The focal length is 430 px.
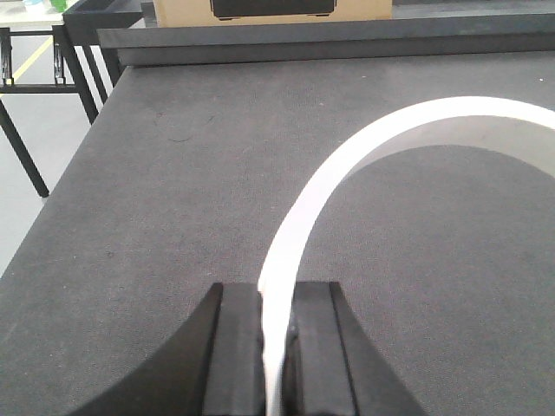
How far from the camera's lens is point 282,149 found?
2.095ft

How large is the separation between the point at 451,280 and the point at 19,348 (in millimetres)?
413

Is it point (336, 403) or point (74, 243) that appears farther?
point (74, 243)

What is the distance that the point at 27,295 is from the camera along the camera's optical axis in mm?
445

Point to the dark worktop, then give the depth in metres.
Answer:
(156,199), 0.554 metres

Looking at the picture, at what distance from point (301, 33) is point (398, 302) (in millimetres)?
620

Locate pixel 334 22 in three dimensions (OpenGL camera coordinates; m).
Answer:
(0.137, 0.334, -0.870)

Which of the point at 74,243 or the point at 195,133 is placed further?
the point at 195,133

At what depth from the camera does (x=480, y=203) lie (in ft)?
1.727

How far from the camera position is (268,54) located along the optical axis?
857 millimetres

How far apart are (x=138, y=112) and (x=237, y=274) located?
16.41 inches

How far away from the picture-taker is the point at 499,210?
1.693 ft

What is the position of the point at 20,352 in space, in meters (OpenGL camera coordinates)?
(-0.222, -0.149, -0.390)

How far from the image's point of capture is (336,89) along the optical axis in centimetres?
76.7

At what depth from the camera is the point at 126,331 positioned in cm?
40.6

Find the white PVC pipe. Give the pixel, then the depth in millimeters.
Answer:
(335,170), 118 millimeters

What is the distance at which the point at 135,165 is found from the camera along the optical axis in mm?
628

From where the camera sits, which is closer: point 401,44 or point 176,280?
point 176,280

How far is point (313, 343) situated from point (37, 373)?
0.380m
